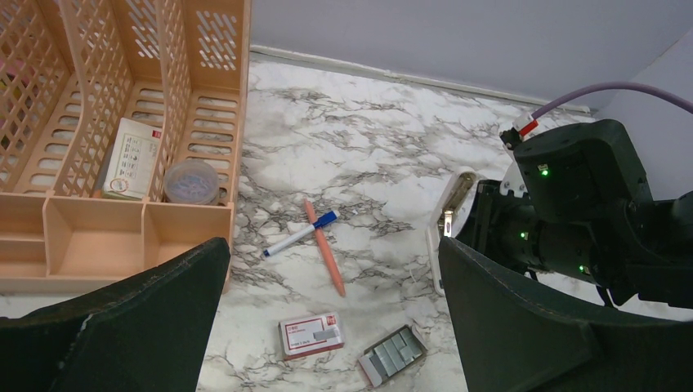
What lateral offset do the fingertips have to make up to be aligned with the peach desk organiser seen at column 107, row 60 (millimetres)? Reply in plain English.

Laterally, the peach desk organiser seen at column 107, row 60 lies away from the gripper tips by 283 millimetres left.

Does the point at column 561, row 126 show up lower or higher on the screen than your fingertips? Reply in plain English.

In the photo, the point at column 561, row 126 appears higher than the fingertips.

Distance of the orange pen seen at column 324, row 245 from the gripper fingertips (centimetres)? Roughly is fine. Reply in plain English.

The gap between the jaw tips and the orange pen seen at column 324, row 245 is about 31 centimetres.

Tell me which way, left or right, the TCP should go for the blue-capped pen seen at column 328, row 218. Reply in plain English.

With respect to the fingers, the blue-capped pen seen at column 328, row 218 is located on the left.

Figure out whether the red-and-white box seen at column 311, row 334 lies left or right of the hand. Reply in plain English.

To center on the red-and-white box seen at column 311, row 334, the arm must translate left.

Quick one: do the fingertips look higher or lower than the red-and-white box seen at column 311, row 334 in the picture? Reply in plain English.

The fingertips are higher in the picture.

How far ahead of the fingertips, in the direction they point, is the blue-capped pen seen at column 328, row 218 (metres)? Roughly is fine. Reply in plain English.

The forward offset of the blue-capped pen seen at column 328, row 218 from the gripper's fingertips along the approach axis is 0.20 metres.

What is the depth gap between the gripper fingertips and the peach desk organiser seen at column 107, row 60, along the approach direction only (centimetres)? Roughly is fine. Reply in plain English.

Only counting the approach direction, the peach desk organiser seen at column 107, row 60 is forward of the fingertip plane by 32 centimetres.

